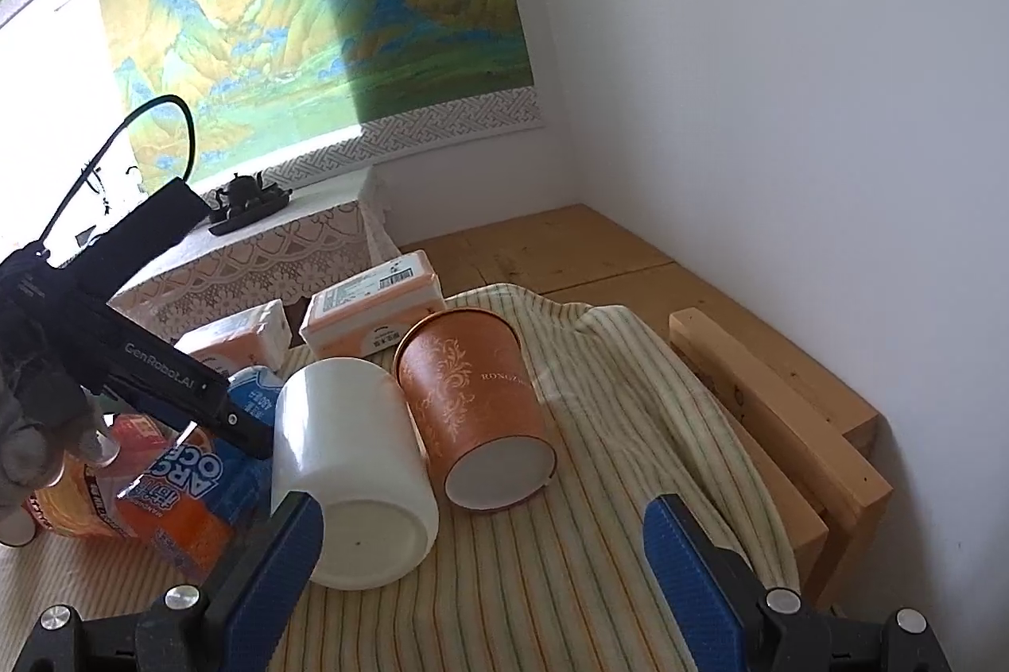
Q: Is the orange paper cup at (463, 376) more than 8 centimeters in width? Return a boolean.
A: False
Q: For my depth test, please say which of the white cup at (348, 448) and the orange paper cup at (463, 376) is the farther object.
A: The orange paper cup.
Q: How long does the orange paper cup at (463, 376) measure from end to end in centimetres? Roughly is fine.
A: 11 centimeters.
